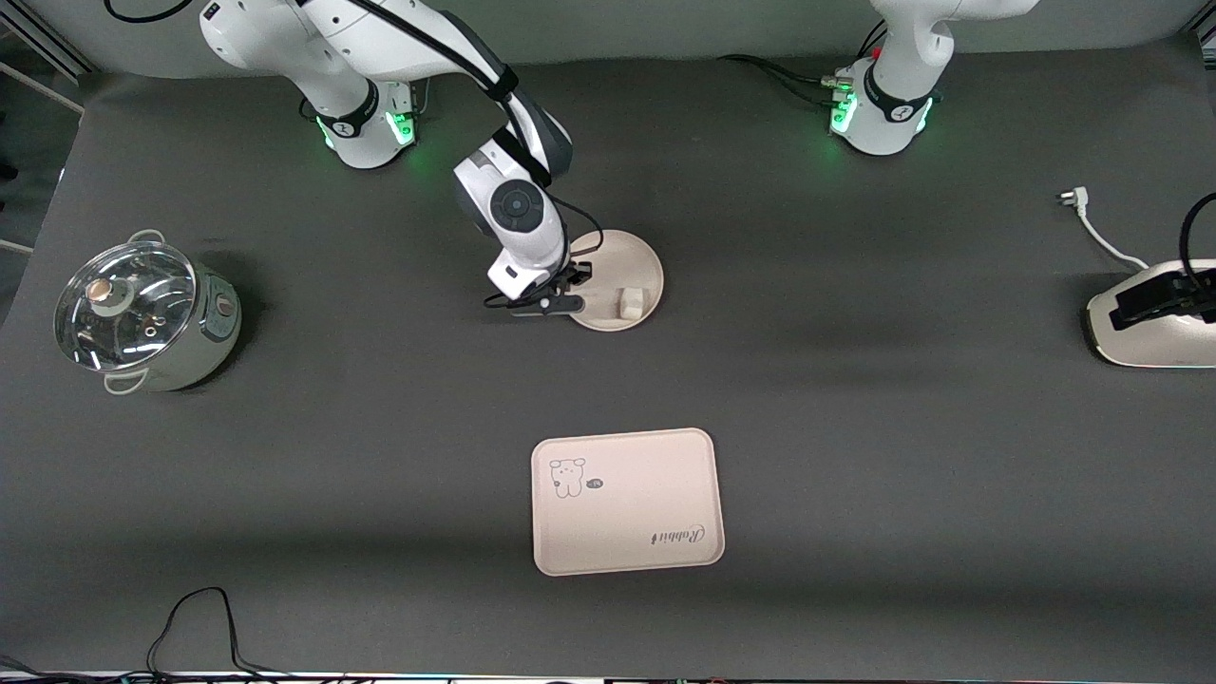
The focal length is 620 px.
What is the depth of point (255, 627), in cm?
97.3
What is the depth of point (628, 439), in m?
1.048
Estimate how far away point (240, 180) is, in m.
1.272
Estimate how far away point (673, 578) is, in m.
0.972
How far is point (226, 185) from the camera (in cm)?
127.2
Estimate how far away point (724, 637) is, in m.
0.940
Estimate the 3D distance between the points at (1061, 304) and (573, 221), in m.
0.894
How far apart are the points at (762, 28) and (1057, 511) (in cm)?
103.7
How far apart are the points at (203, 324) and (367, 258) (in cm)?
29.5
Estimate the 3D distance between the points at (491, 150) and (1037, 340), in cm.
97.2
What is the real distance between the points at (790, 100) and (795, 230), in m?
0.306
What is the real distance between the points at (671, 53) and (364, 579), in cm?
117.9
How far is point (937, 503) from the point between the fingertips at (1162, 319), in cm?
45.1
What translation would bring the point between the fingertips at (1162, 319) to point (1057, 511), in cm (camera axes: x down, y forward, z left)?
29.0, 33.6, -13.6
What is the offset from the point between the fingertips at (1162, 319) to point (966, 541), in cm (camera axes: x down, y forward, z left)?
33.5, 33.0, 1.1
